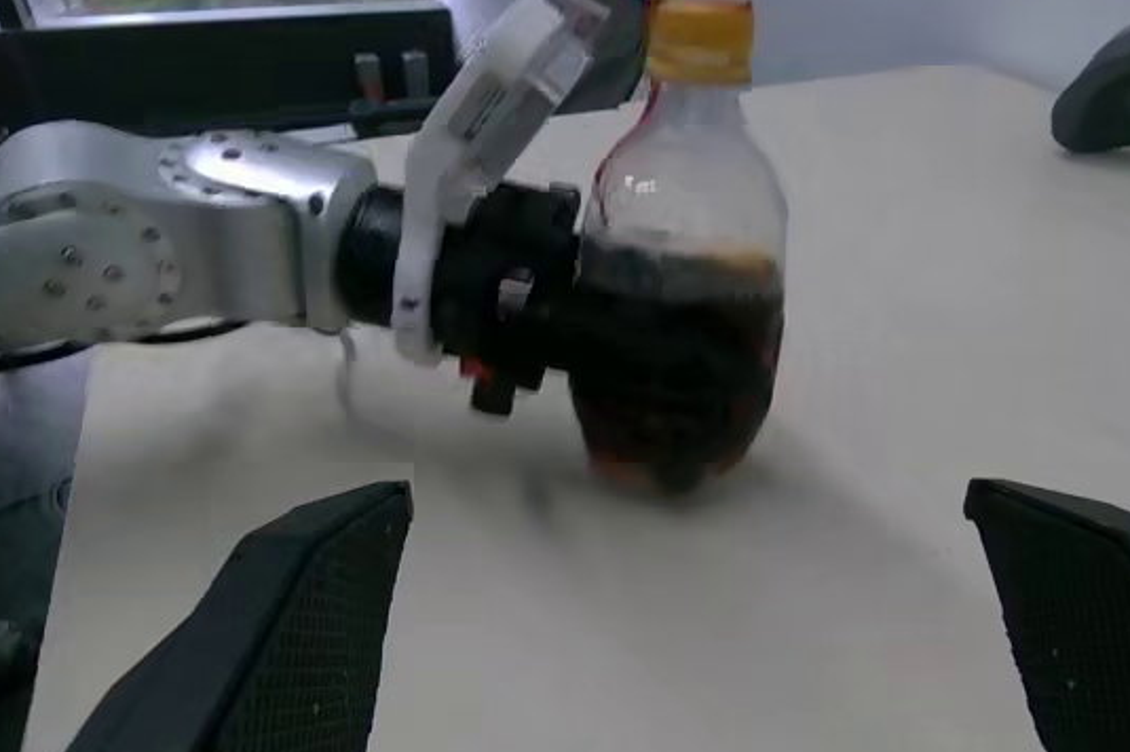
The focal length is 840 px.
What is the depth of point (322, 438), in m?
0.341
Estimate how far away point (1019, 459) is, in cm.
31.8
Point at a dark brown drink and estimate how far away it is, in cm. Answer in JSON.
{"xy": [666, 427], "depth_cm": 27.8}
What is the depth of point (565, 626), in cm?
25.9
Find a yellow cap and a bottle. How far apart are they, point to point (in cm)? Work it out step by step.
Yellow cap: pixel (698, 36), depth ≈ 23.5 cm
Bottle: pixel (685, 218), depth ≈ 25.4 cm
Gap in the image plane ≈ 4.7 cm
Depth gap = 25.4 - 23.5 = 1.9 cm
Total distance = sqrt(gap in the image plane^2 + depth gap^2) = sqrt(4.7^2 + 1.9^2) = 5.1 cm
